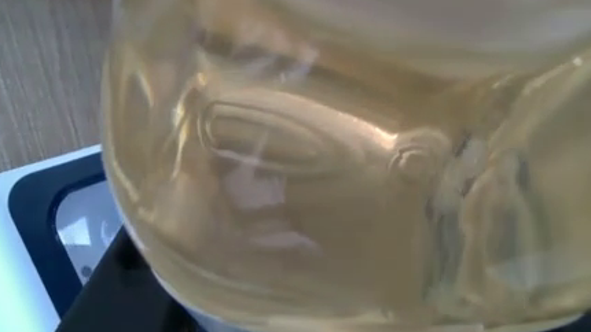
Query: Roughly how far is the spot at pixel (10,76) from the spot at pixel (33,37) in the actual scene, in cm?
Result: I'd say 3.2 cm.
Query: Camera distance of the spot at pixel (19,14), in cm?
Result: The spot at pixel (19,14) sits about 23.3 cm away.
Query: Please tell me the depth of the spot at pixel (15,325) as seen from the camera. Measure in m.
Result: The camera is 0.132 m from the spot at pixel (15,325).
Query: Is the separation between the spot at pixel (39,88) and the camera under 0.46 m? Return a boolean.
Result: true
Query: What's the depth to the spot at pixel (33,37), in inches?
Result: The camera is 9.3 in from the spot at pixel (33,37).
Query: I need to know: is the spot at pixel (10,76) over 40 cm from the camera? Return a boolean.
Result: false
